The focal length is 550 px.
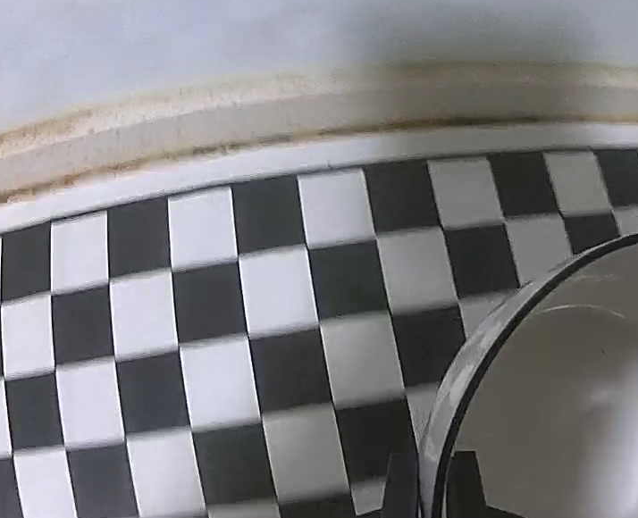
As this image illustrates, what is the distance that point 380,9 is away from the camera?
29.0 centimetres

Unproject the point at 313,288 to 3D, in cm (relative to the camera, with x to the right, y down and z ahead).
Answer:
(-0.3, 1.7, 31.0)

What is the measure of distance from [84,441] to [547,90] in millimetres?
372

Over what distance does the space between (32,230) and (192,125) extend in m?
0.122

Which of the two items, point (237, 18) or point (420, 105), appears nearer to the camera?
point (237, 18)

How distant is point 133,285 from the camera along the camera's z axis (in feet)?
1.014

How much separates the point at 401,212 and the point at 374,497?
0.546 ft

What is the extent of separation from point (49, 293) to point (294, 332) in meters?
0.154

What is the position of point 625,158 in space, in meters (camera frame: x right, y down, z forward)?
(0.215, -0.078, 0.344)

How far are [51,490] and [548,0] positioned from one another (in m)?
0.410

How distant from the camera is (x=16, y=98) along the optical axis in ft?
0.973

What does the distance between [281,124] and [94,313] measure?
0.161 meters

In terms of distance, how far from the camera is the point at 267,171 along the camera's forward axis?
1.088 ft

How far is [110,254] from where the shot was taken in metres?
0.315

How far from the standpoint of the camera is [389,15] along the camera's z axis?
0.968 feet

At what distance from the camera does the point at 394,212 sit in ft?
1.068

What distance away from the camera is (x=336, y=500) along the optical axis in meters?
0.275

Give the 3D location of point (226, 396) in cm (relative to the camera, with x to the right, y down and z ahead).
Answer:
(-5.2, 7.3, 29.1)

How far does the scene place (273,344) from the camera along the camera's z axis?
0.986 ft

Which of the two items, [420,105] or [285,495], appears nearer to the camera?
[285,495]
